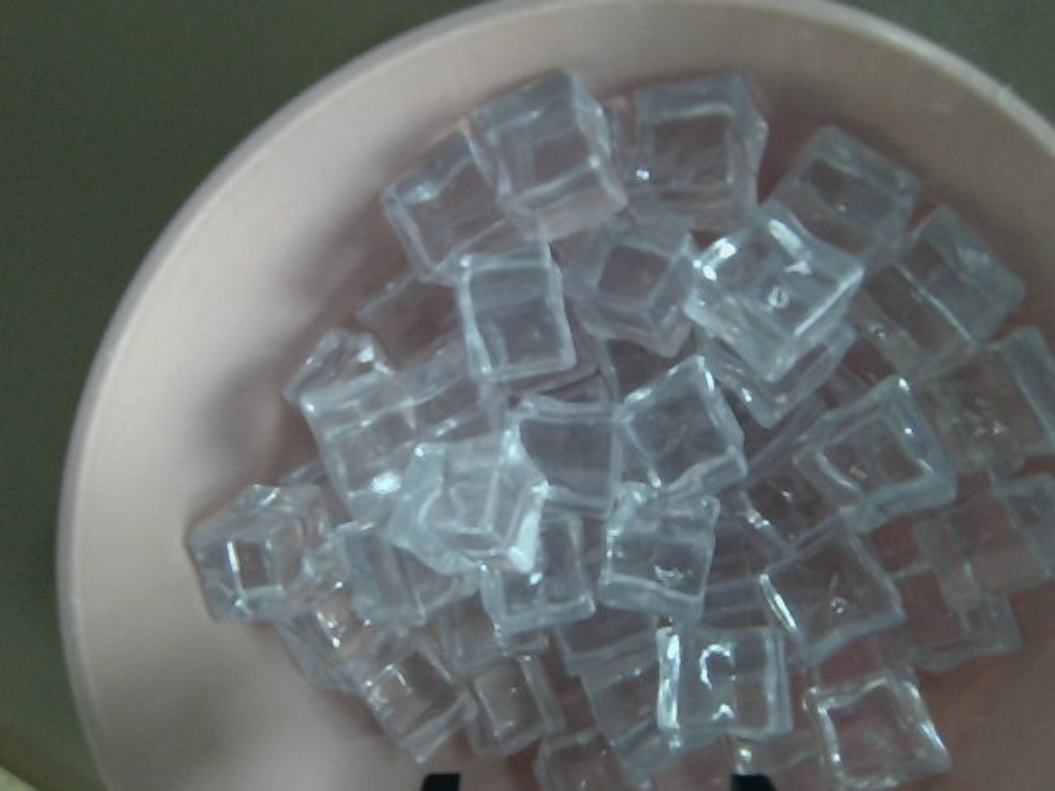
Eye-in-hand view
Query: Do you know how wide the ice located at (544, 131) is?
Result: About 23 millimeters.
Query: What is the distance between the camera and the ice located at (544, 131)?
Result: About 142 millimeters.
